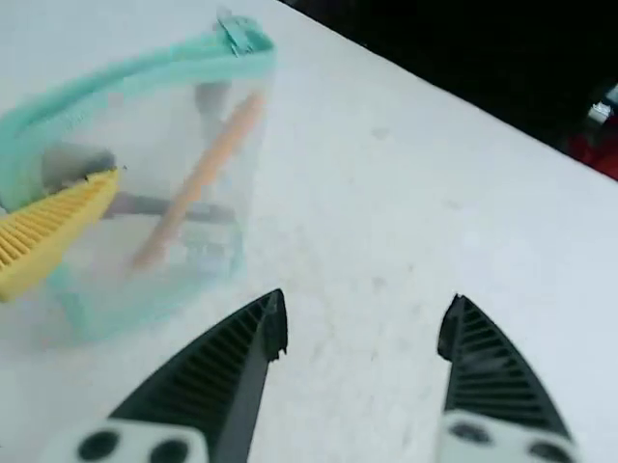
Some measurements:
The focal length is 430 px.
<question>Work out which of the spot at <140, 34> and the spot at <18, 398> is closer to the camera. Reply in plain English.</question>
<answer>In the depth comparison of the spot at <140, 34> and the spot at <18, 398>, the closer one is the spot at <18, 398>.</answer>
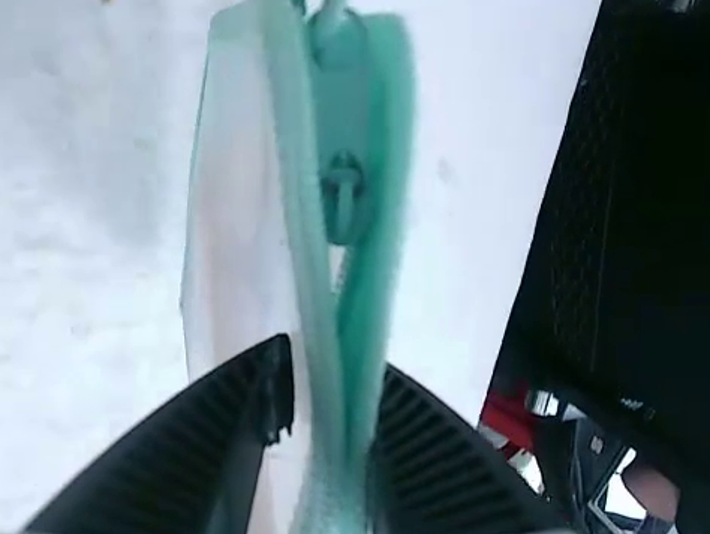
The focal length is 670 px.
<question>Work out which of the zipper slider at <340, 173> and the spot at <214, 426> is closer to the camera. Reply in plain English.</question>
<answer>In the depth comparison of the zipper slider at <340, 173> and the spot at <214, 426>, the closer one is the spot at <214, 426>.</answer>
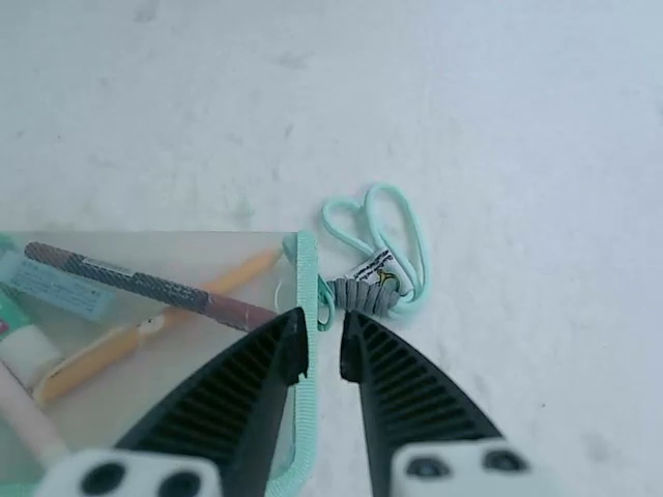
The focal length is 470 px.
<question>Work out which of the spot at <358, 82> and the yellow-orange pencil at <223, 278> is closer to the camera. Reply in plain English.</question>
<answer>In the depth comparison of the spot at <358, 82> and the yellow-orange pencil at <223, 278>, the closer one is the yellow-orange pencil at <223, 278>.</answer>
